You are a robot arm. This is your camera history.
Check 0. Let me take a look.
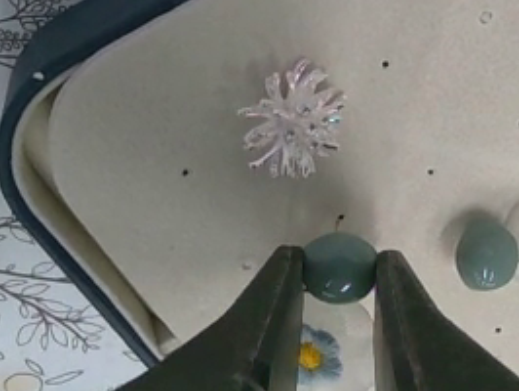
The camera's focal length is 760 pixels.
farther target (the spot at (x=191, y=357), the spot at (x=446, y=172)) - the spot at (x=446, y=172)
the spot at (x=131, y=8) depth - 12.8 cm
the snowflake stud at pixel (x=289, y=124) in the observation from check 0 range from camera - 13.4 cm
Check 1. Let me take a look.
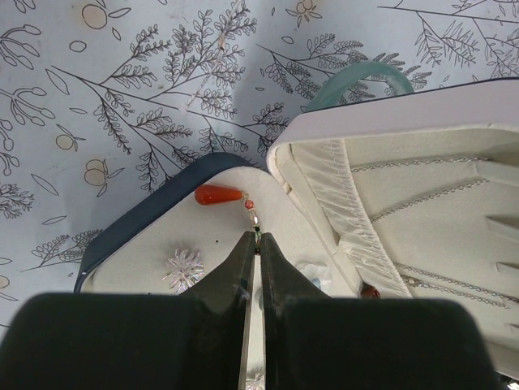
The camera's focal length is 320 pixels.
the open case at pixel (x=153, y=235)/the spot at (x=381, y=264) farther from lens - the spot at (x=381, y=264)
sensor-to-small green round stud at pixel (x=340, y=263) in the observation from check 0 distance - 13.8 cm
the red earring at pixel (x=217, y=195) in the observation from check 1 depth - 13.7 cm
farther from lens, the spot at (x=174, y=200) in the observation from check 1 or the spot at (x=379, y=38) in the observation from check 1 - the spot at (x=379, y=38) in the observation from check 1
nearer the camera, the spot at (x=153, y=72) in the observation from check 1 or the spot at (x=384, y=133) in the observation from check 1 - the spot at (x=384, y=133) in the observation from check 1
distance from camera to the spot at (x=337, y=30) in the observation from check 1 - 16.2 cm
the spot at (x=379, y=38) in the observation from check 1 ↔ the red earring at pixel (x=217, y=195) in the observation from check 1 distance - 12.5 cm
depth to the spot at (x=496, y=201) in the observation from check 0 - 15.5 cm
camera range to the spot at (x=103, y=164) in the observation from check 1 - 15.1 cm
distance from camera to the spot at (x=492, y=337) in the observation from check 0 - 17.6 cm
